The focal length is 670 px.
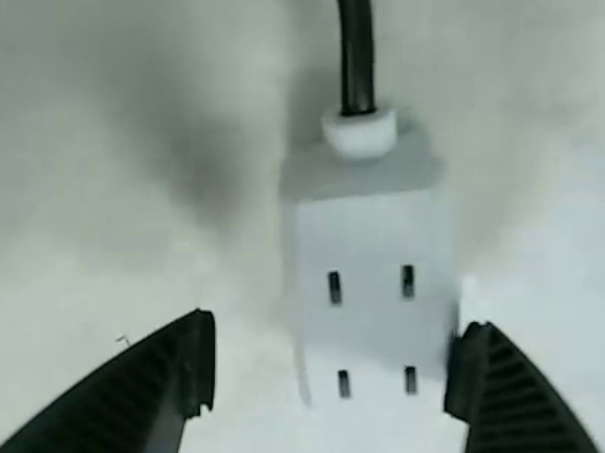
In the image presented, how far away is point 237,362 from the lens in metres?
0.157

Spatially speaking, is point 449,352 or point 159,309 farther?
point 159,309

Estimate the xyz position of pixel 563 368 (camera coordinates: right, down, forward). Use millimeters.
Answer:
(58, 32, 157)

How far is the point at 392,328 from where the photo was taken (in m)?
0.122

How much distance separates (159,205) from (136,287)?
0.071 feet

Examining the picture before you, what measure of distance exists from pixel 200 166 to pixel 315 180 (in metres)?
0.030

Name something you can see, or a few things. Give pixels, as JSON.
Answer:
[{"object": "black cord", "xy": [345, 3]}]

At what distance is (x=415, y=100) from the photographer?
0.128m

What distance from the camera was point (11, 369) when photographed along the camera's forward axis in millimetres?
158

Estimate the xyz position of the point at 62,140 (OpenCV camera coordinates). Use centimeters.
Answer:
(-4.8, -1.7, 13.1)

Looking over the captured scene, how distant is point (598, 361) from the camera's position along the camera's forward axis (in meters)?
0.156

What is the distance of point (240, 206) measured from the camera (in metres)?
0.138

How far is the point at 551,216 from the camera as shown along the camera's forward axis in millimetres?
139

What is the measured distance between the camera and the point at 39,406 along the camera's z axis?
16.4cm

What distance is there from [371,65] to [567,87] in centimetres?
3.8

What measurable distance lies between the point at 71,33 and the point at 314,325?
70mm

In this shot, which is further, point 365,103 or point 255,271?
point 255,271
